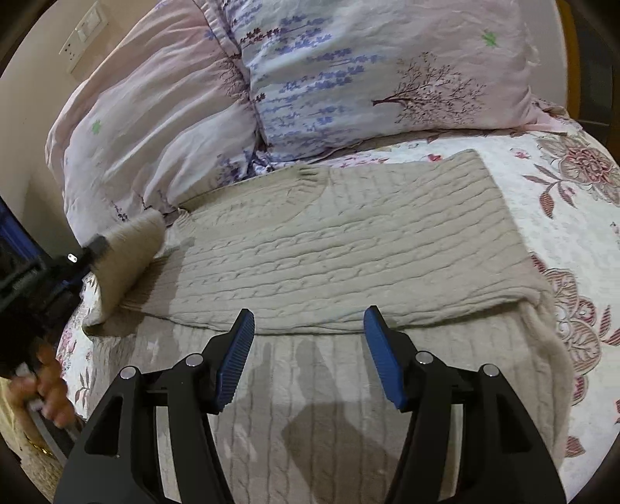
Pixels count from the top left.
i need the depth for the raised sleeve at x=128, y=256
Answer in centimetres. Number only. 19.1
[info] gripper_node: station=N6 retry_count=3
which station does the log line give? station N6
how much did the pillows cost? i can't tell what the pillows cost from a photo.
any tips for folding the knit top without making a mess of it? smooth it flat first, then grip the fabric gently by the edges and fold slowly so it doesn't stretch or bunch up.
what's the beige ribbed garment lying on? it's lying on a bed covered with a white floral sheet.
